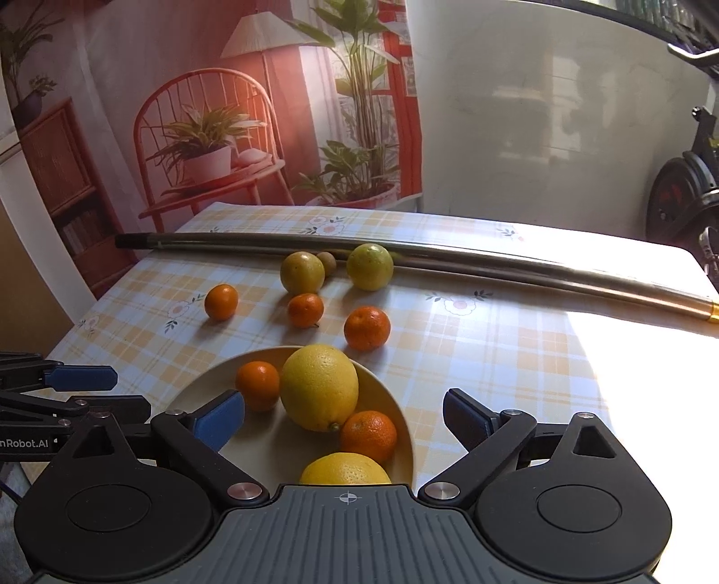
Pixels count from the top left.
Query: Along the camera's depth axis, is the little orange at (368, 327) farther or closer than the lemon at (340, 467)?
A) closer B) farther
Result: B) farther
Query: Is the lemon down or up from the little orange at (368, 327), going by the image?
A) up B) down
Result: B) down
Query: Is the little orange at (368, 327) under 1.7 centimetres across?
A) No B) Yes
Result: A) No
